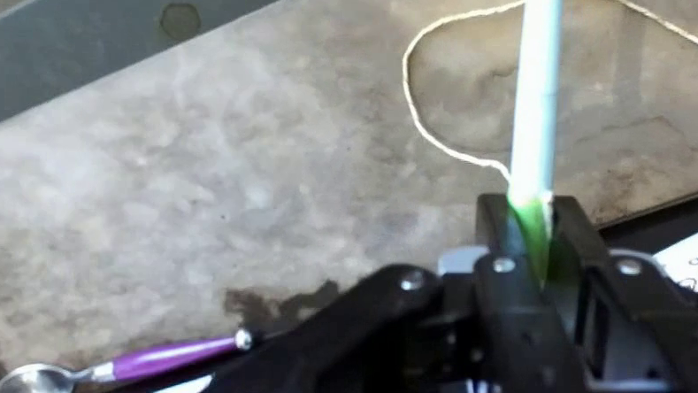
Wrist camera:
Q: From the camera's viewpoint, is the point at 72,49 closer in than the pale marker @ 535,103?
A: No
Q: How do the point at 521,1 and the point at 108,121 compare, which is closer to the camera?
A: The point at 521,1
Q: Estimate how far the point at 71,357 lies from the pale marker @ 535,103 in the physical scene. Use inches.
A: Around 13 inches
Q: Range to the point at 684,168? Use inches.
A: Around 12 inches
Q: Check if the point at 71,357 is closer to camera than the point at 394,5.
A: No
